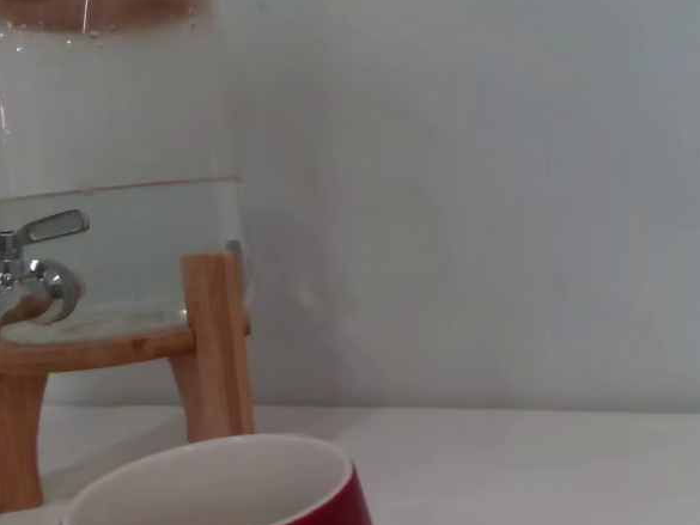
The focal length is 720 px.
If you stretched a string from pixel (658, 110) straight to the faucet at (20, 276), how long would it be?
~388mm

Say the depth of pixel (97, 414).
~640mm

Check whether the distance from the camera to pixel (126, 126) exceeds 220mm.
yep

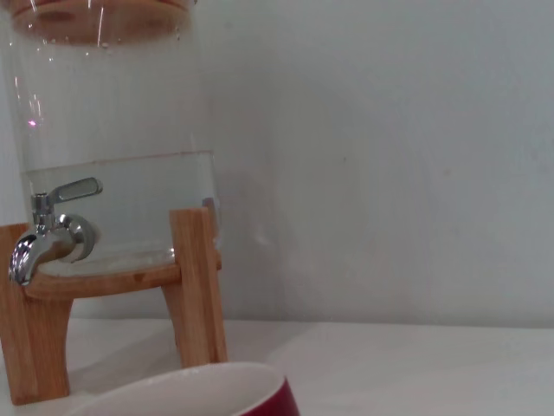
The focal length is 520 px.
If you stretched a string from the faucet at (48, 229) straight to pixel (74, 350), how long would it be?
~245mm

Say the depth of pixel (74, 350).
~544mm

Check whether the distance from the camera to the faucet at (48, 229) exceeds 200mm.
yep

